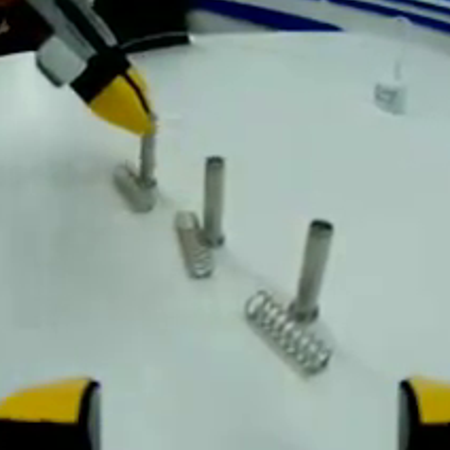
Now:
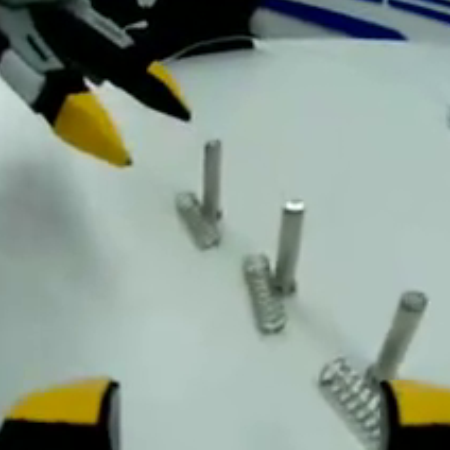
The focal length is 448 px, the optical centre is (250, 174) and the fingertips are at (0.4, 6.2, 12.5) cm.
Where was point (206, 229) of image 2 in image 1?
[141, 196]
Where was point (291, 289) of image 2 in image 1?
[220, 241]
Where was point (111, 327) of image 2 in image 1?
[62, 298]
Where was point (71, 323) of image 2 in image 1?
[25, 298]
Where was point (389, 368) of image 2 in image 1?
[309, 301]
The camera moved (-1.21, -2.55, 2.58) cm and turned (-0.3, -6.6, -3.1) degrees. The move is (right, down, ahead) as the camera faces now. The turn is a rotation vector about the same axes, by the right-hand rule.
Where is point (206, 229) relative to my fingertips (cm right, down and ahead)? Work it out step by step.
Match in image 1: (141, 196)
Lens distortion: small
Corrected for the turn = (141, 196) rotated by (0.3, 6.6, 3.1) degrees = (193, 189)
Shift in y = 189 - 229 = -40 px
Pixels from centre = 189 - 174 = 15 px
Depth = (focal length · move down - pixels from centre · move ahead) / shift = (448 · (-2.55) - 15 · 2.58) / (-40) = (-1142.4 - 38.7) / (-40) = -1181.1 / (-40) = 29.5 cm
Right of the camera = (x - centre x) · depth / focal length = (206 - 250) · 29.5 / 448 = -2.9 cm
Down from the camera = (y - centre y) · depth / focal length = (229 - 174) · 29.5 / 448 = 3.6 cm
Offset = (right, down, depth) - fingertips = (-2.9, 3.6, 29.5) - (0.4, 6.2, 12.5) = (-3.3, -2.6, 17.0) cm
Between the fingers? no
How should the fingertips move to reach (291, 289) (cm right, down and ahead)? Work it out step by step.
Match in image 1: (220, 241)
Lens distortion: small
Corrected for the turn = (220, 241) rotated by (0.3, 6.6, 3.1) degrees = (268, 238)
Shift in y = 238 - 289 = -51 px
Pixels from centre = 238 - 174 = 64 px
Depth = (focal length · move down - pixels from centre · move ahead) / shift = (448 · (-2.55) - 64 · 2.58) / (-51) = (-1142.4 - 165.12) / (-51) = -1307.52 / (-51) = 25.6 cm
Right of the camera ≈ 2.4 cm
Down from the camera ≈ 6.7 cm
Offset = (right, down, depth) - fingertips = (2.4, 6.7, 25.6) - (0.4, 6.2, 12.5) = (2.0, 0.5, 13.1) cm
Between the fingers? no
